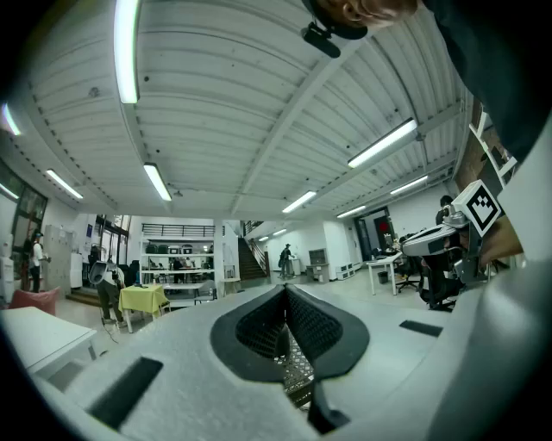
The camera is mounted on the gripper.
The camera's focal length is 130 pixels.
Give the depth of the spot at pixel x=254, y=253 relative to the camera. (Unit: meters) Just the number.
5.573
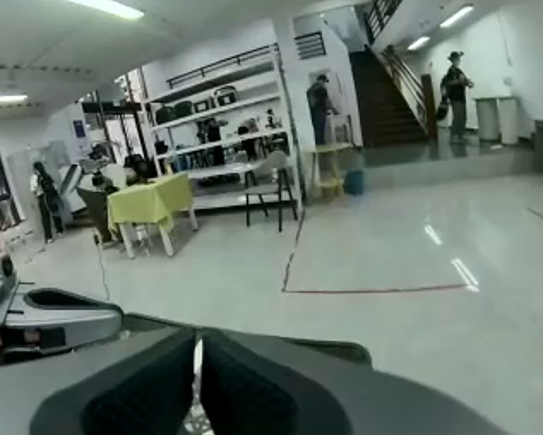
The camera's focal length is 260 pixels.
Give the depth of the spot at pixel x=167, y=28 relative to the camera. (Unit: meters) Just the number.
2.872
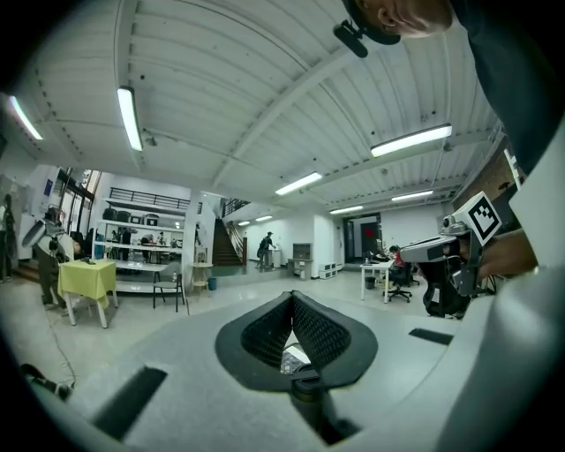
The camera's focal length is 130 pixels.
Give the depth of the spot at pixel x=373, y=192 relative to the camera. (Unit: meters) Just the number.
3.842
